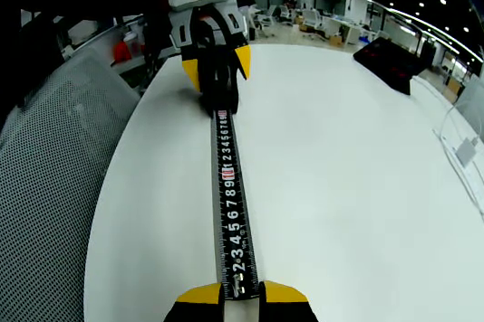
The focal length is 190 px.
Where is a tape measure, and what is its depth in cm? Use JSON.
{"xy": [238, 277], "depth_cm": 11.8}
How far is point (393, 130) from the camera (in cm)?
20.7
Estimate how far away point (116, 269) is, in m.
0.13
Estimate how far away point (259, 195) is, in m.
0.16
